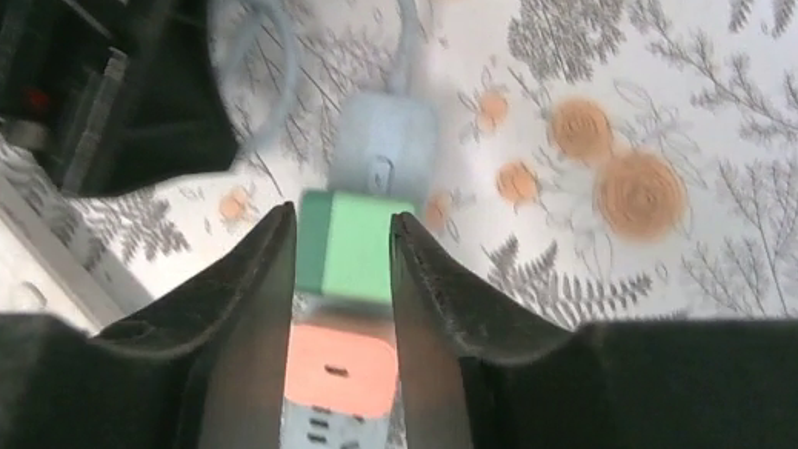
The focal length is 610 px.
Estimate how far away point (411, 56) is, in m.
0.296
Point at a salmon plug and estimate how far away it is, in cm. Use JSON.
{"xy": [339, 355], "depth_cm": 21.2}
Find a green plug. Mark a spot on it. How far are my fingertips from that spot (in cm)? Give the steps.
Where the fingertips would meet: pixel (341, 223), depth ~ 14.9 cm
Green plug: pixel (346, 248), depth ~ 23.5 cm
Ahead = object depth - fingertip depth = 23.5 - 14.9 = 8.6 cm
Right of the fingertips ~ 0.1 cm
Down from the fingertips ~ 2.1 cm
Distance = sqrt(ahead**2 + right**2 + down**2) = sqrt(8.6**2 + 0.1**2 + 2.1**2) = 8.9 cm
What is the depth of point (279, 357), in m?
0.110
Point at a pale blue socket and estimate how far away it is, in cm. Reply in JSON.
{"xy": [385, 145], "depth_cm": 26.5}
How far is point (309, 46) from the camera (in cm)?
30.0
